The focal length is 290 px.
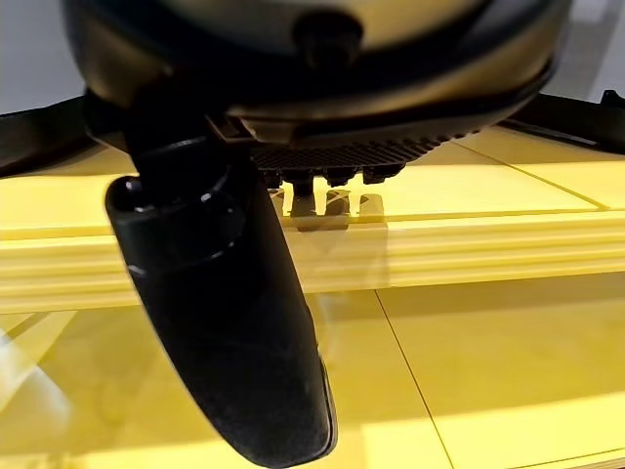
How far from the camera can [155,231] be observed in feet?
0.188

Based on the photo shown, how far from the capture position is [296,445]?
83 millimetres

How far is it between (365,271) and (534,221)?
0.102m

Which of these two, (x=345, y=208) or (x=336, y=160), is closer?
(x=336, y=160)

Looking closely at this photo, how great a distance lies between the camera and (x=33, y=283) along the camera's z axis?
0.139 m

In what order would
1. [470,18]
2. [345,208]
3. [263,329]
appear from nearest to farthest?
[470,18], [263,329], [345,208]

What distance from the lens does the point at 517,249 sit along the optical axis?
17.7cm

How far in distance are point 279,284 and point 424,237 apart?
0.120 m

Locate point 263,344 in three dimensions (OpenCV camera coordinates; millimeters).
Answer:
(-12, 24, 70)

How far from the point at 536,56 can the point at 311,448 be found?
10.8 centimetres

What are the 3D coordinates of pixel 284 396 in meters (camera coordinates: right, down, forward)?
(-0.007, 0.040, 0.076)

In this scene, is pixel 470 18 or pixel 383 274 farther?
pixel 383 274

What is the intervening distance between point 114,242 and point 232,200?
109 millimetres

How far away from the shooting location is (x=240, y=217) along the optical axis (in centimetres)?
6.2

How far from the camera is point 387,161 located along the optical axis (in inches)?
3.15

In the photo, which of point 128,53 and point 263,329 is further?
point 263,329

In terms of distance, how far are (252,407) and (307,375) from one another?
0.052 ft

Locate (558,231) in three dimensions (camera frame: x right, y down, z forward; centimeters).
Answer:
(14.6, -0.7, 17.3)

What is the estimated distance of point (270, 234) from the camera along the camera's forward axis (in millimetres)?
69

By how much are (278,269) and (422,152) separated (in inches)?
1.81

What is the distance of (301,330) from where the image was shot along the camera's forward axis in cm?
7.6

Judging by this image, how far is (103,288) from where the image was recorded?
0.145 m

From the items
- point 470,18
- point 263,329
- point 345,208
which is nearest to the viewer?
point 470,18
